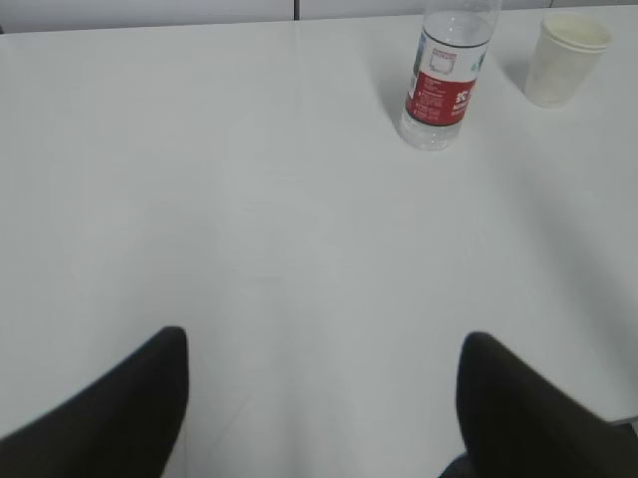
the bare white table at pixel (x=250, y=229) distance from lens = 42.8 centimetres
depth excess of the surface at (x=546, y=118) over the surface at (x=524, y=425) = 47.0 centimetres
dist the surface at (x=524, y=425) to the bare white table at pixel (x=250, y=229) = 35.5 centimetres
